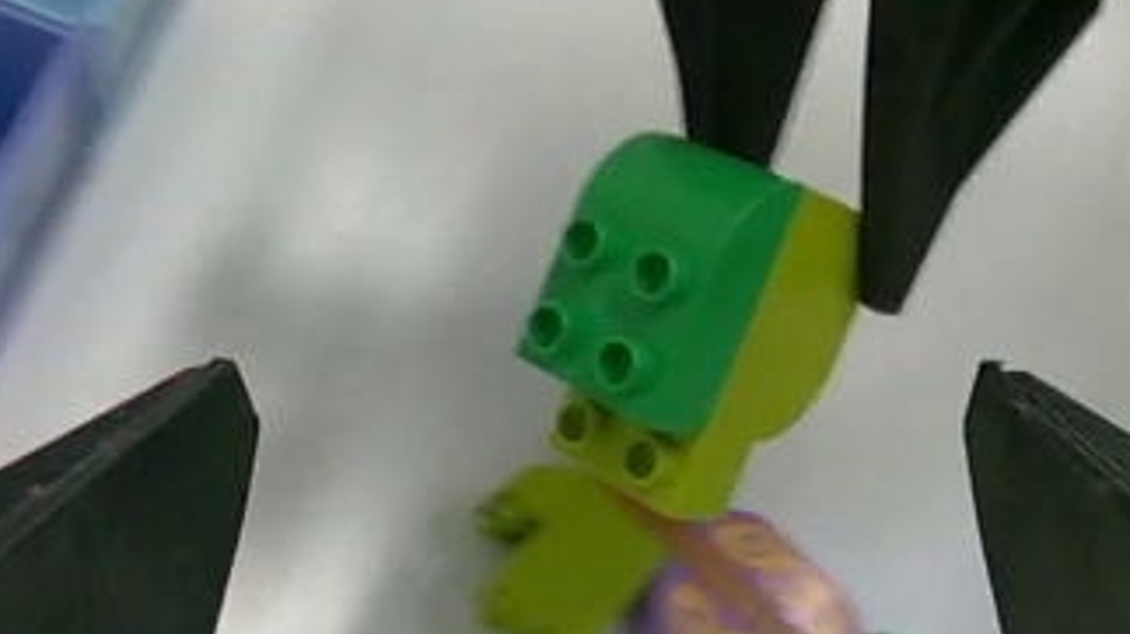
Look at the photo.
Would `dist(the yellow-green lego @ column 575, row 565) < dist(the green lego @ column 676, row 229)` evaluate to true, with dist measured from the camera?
No
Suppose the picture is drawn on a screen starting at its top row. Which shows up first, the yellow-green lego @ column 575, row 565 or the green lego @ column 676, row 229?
The green lego
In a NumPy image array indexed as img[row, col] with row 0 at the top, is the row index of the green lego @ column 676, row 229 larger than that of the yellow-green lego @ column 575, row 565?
No
